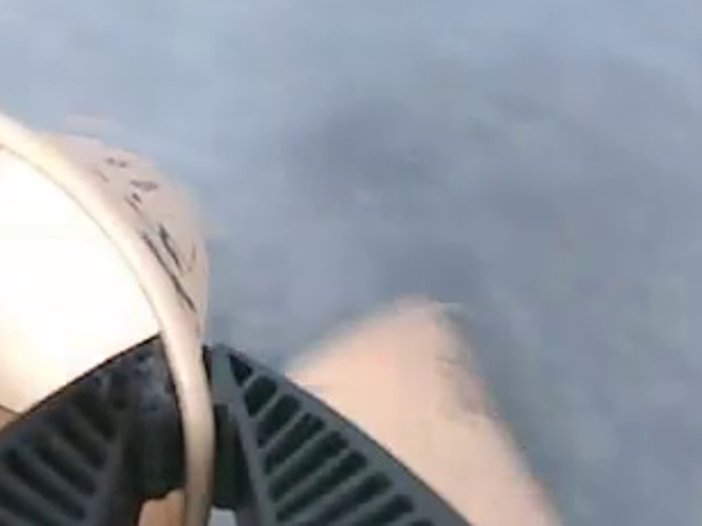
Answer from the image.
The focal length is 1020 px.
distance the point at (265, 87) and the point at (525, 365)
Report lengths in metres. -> The distance separating the point at (265, 87) and the point at (525, 365) is roughly 0.162 metres.
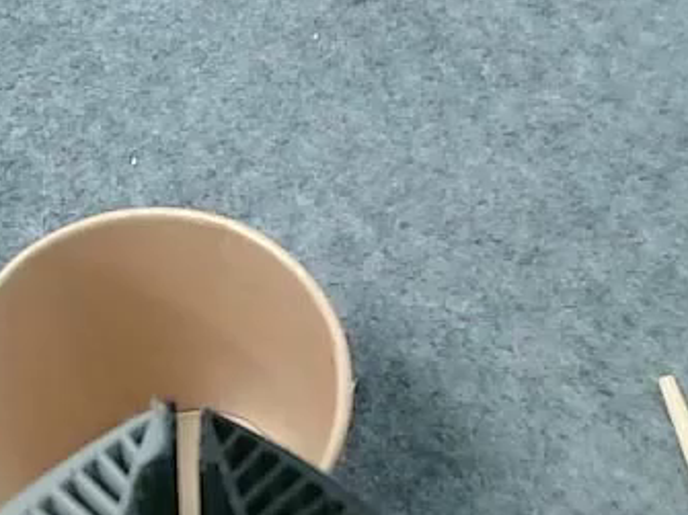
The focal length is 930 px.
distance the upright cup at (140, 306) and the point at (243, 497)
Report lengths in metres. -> The distance separating the upright cup at (140, 306) and the point at (243, 497) is roughly 0.108 metres.
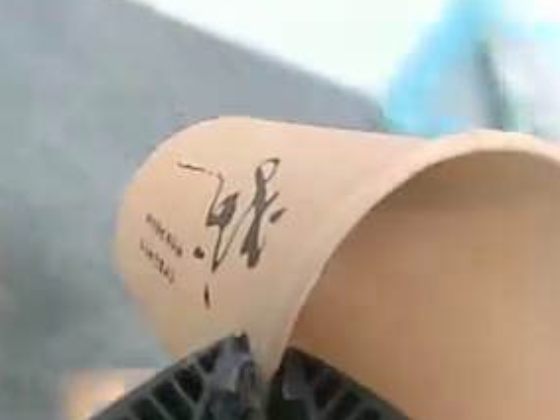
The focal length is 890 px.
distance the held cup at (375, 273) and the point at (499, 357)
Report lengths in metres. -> The distance separating the held cup at (375, 273) and the point at (499, 357) is roughly 0.034 metres.
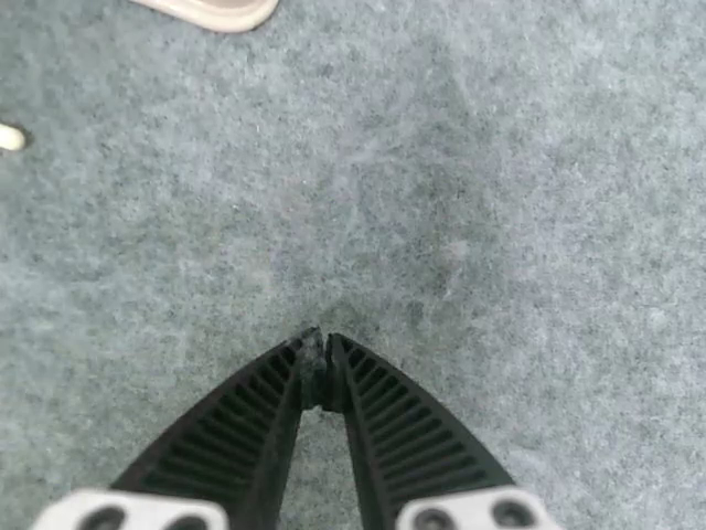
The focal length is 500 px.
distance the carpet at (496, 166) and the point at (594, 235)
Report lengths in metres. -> The distance separating the carpet at (496, 166) and the point at (594, 235) is roughly 0.047 metres.
